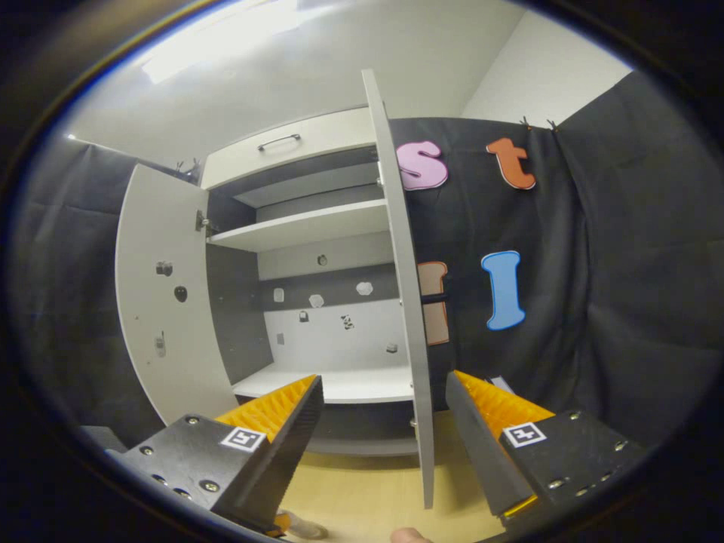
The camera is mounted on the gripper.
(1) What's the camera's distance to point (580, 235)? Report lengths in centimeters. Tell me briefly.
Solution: From the lens, point (580, 235) is about 58.1 cm away.
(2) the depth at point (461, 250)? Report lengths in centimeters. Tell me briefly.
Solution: Seen from the camera, point (461, 250) lies at a depth of 70.6 cm.
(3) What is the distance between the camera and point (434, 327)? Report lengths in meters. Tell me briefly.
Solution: From the lens, point (434, 327) is about 0.720 m away.
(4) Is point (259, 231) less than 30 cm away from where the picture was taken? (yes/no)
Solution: no
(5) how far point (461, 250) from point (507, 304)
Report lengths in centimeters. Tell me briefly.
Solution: Straight-line distance, point (461, 250) to point (507, 304): 24.8 cm.
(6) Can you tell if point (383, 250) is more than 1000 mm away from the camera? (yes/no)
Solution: no
